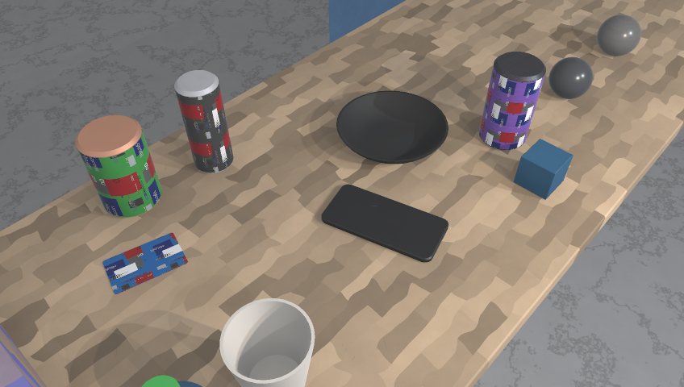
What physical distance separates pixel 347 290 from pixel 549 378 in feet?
3.73

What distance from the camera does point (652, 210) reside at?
1.96 m

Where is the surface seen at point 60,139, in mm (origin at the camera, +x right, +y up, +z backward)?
(-1113, 216, -2242)

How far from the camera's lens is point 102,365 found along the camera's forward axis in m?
0.57

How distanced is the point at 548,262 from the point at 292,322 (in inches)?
12.36

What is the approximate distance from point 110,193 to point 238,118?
0.24 meters

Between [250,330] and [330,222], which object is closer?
[250,330]

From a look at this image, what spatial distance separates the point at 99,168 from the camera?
25.36 inches

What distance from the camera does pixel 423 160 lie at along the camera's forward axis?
2.560ft

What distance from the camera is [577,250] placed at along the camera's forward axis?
2.200 feet

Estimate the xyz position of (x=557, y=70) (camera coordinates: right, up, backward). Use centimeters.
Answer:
(32.1, 18.3, -84.2)

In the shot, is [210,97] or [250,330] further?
[210,97]

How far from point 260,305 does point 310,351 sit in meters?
0.07

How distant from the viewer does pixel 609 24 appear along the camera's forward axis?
920mm

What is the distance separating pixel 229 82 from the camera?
250.1 centimetres

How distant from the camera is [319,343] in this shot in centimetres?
58.7

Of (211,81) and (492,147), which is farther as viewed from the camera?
(492,147)
